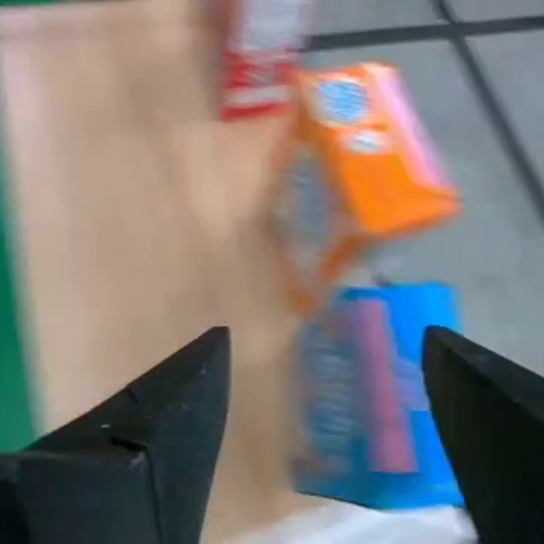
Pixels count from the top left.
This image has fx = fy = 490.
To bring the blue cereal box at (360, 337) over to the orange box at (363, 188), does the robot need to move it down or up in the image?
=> up
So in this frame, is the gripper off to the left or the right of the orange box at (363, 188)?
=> left
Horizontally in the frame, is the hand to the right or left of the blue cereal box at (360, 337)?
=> left
